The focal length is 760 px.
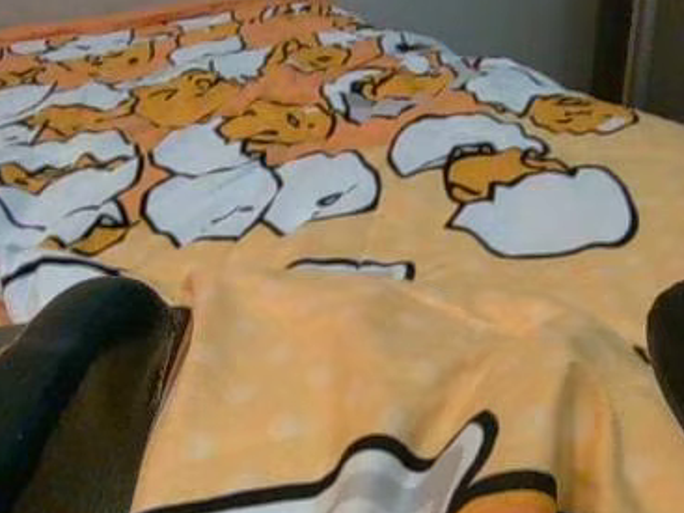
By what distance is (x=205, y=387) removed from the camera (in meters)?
0.304

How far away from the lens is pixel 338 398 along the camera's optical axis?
0.283 metres

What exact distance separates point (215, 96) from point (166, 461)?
0.591 metres

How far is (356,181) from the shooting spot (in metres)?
0.568

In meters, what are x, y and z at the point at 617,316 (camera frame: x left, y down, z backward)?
(-0.143, 0.031, -0.391)

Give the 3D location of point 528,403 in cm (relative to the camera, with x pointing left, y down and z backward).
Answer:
(-6.0, 4.8, -24.7)

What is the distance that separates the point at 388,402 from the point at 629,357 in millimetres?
92

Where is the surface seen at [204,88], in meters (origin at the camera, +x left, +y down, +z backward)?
(0.153, -0.186, -0.844)

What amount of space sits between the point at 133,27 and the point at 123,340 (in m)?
1.133

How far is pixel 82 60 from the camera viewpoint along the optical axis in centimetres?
98.4

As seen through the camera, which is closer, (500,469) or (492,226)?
(500,469)

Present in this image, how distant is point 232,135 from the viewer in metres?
0.695

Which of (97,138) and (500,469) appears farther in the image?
(97,138)

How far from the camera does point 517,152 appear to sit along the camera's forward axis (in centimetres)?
58.4

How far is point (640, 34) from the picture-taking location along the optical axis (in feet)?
4.489

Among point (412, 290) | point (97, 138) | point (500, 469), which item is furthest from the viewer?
point (97, 138)

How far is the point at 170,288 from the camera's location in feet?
1.354

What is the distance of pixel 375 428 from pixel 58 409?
0.669 ft

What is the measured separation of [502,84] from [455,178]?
0.218 m

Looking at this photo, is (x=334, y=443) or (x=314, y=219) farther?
(x=314, y=219)

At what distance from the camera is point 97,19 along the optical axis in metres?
1.143

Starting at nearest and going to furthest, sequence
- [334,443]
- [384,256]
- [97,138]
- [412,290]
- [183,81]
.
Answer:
[334,443] < [412,290] < [384,256] < [97,138] < [183,81]

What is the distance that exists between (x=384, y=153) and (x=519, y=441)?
40.1 cm
